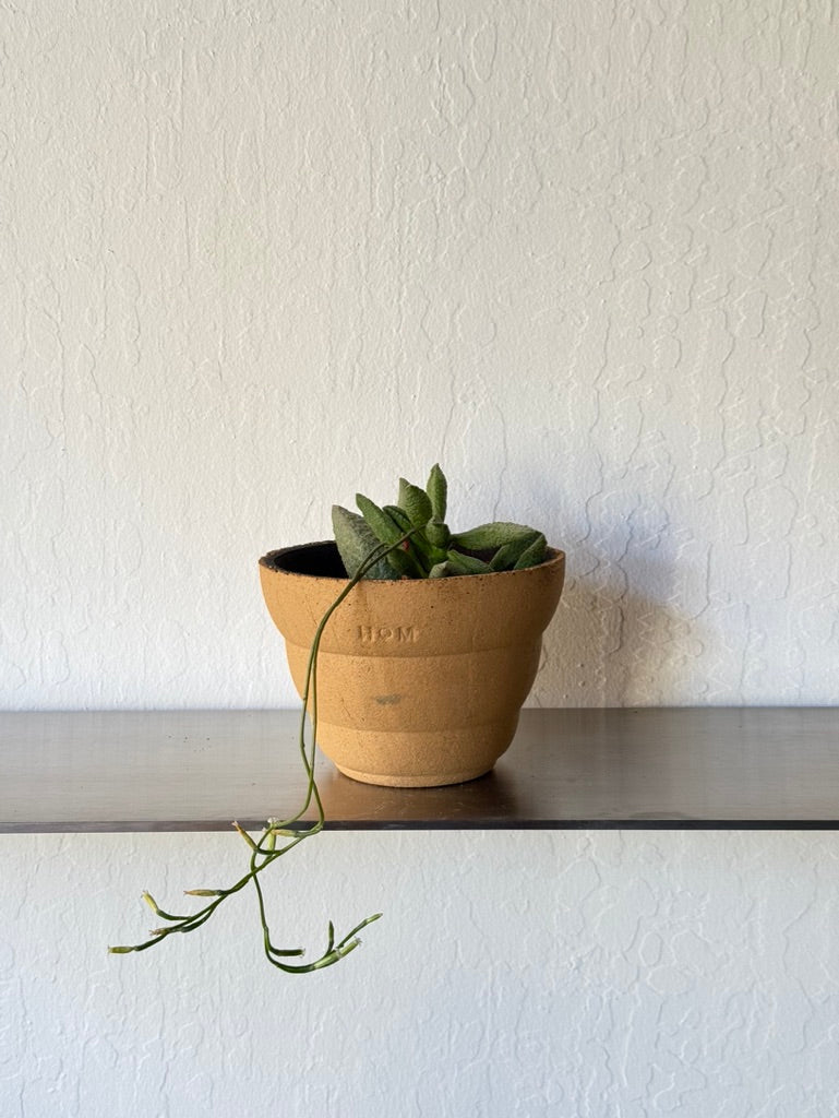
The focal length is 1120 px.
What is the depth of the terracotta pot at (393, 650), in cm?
49.7
